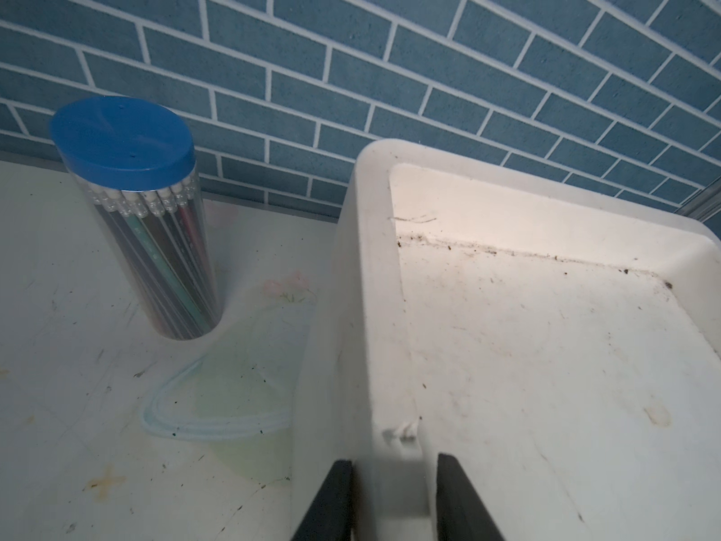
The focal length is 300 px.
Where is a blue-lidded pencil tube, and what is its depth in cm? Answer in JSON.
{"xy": [122, 141], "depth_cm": 17.9}
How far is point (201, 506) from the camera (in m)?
0.257
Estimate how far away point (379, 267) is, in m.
0.106
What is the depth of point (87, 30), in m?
0.300
